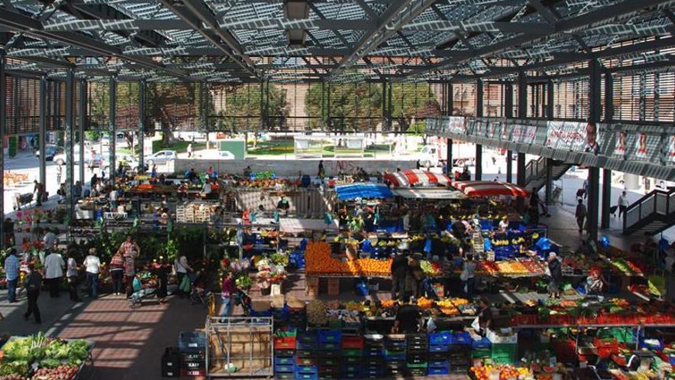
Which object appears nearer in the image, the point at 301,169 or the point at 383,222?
the point at 383,222

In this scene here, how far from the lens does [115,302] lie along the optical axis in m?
16.8

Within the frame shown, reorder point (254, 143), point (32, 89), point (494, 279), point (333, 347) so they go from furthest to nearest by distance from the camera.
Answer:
point (254, 143)
point (32, 89)
point (494, 279)
point (333, 347)

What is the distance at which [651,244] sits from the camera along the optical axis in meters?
20.7

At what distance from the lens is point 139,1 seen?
590 inches

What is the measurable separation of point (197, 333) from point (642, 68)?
18237mm

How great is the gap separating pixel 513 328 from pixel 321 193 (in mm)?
17269

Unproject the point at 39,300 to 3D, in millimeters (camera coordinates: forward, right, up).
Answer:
(16921, -6318, -2347)

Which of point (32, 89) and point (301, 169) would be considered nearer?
point (32, 89)

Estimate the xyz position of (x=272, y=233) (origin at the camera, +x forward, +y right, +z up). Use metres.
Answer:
(20.70, -1.69, -1.12)

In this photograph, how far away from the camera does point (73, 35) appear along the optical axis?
1603 cm

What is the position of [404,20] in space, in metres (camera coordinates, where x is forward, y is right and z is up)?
(12.60, 1.06, 2.68)

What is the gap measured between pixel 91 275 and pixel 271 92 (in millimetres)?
39405

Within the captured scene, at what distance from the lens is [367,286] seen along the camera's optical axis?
58.8ft

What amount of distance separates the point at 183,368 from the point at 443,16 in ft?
30.9

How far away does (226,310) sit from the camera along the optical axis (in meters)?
16.0

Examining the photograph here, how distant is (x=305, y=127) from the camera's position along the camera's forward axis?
151 feet

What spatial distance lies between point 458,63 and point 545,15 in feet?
34.5

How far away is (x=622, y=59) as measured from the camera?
2934 centimetres

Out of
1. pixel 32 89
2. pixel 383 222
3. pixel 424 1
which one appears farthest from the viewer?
pixel 32 89

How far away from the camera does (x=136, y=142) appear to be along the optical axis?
253 ft

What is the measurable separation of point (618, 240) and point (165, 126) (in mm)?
27389

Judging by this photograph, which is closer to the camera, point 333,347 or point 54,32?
point 333,347
